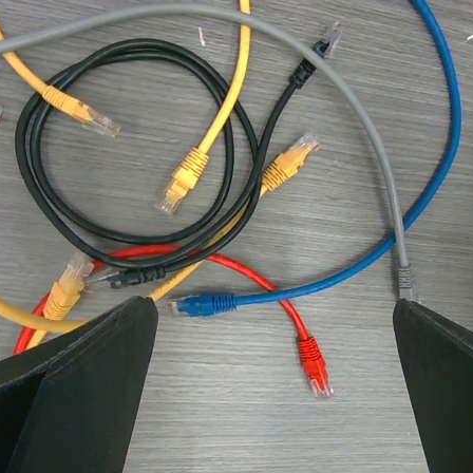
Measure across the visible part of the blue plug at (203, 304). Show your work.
Real size ≈ 4.1 cm
Edge pixels: (173, 304), (241, 304)
Size in the image = 241 - 173 = 68 px
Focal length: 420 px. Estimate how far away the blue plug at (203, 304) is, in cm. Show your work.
Depth = focal length × real size / size in the image = 420 × 4.1 / 68 = 25.3 cm
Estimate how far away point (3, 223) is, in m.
0.24
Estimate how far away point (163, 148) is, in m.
0.25
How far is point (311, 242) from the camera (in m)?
0.28
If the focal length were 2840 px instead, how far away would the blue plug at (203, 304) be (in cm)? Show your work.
Depth = focal length × real size / size in the image = 2840 × 4.1 / 68 = 171.2 cm
